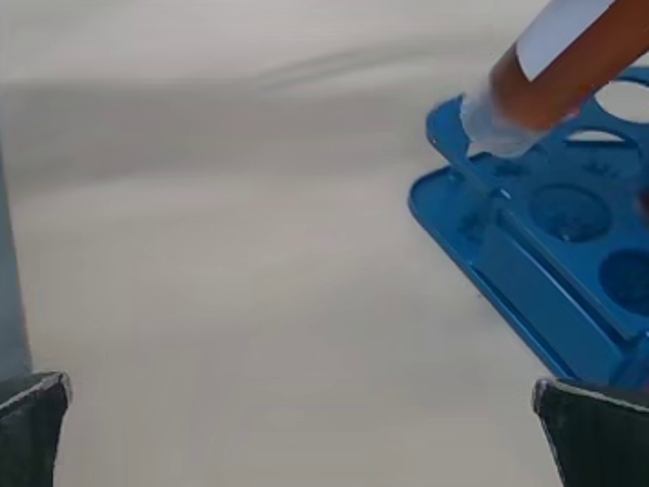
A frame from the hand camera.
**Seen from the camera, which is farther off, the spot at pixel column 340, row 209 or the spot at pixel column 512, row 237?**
the spot at pixel column 340, row 209

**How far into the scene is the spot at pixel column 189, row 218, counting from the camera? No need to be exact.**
around 12 in

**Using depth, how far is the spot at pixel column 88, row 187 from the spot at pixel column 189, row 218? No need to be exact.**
around 2 in

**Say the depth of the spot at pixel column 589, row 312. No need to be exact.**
around 10 in

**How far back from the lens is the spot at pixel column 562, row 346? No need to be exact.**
around 10 in

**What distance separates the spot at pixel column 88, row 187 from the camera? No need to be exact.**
around 12 in

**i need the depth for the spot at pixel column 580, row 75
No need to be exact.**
around 9 in

